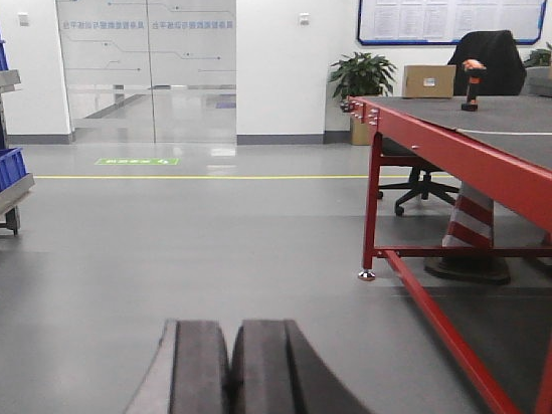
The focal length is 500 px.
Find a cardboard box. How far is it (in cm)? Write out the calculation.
Position in the image: (425, 80)
Edge pixels: (403, 81), (452, 81)
Apparent size = 452 − 403 = 49 px
Real size ≈ 23.7 cm
Distance = focal length × real size ÷ apparent size = 500 × 23.7 ÷ 49 = 241.8 cm
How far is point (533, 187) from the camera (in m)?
1.001
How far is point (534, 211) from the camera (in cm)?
98.5
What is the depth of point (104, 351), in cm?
175.8
